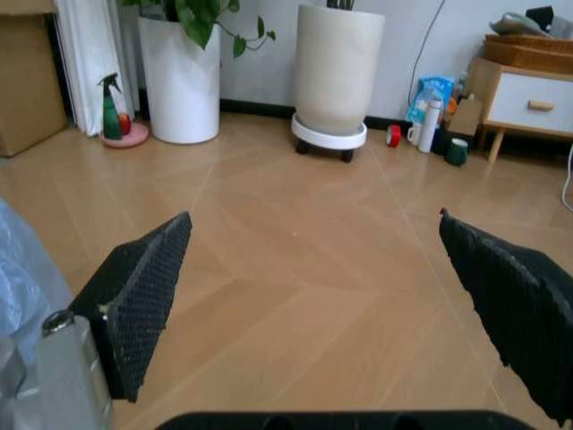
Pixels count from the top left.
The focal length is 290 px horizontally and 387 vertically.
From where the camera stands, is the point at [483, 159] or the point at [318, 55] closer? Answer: the point at [318, 55]
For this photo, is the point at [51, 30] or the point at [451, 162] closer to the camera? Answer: the point at [51, 30]
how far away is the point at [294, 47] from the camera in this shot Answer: approx. 1.73 m
